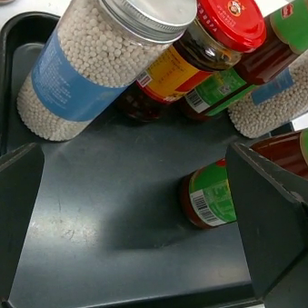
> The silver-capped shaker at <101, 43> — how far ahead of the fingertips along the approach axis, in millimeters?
about 60 millimeters
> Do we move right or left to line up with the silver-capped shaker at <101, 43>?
left
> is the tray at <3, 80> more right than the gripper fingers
nope
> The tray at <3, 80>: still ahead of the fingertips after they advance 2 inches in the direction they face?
yep
